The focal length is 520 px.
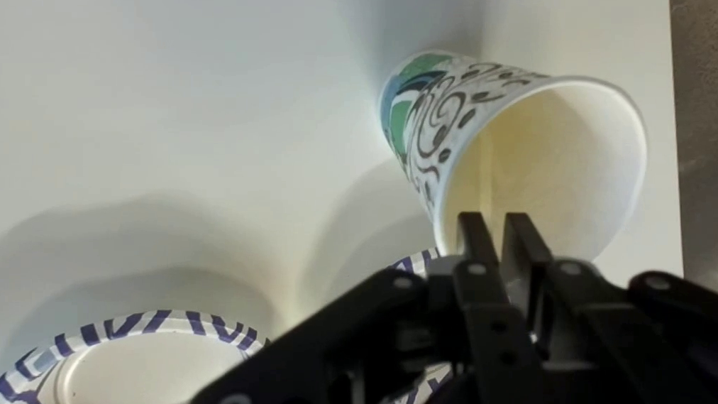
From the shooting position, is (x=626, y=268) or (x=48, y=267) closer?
(x=48, y=267)

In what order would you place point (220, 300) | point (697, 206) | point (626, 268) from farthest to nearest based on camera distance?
point (697, 206), point (626, 268), point (220, 300)

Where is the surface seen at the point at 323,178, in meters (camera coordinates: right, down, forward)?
(-0.019, -0.013, 0.283)

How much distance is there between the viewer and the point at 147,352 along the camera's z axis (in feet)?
1.000

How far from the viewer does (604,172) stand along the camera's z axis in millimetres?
204

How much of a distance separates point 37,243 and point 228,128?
10.3cm

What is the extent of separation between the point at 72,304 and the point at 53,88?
0.112 metres

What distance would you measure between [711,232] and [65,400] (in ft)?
5.997

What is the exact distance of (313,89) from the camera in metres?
0.258

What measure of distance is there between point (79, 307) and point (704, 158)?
5.330ft

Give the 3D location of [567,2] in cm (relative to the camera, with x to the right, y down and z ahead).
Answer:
(11.3, -10.8, 27.2)

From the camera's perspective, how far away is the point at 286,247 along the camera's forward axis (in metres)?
0.296

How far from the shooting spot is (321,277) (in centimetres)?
31.3

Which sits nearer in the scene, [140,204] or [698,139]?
[140,204]

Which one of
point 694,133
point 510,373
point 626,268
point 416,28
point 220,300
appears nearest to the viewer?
point 510,373

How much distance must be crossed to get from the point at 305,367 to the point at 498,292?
48mm

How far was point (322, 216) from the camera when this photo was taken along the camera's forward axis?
0.963 ft

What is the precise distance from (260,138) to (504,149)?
0.121 metres

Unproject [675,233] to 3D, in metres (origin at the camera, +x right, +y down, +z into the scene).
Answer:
(0.242, 0.024, 0.381)

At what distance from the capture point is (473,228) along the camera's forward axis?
15.4 cm

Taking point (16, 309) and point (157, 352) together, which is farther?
point (157, 352)

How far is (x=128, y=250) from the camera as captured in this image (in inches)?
10.71

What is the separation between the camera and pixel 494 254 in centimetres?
13.8
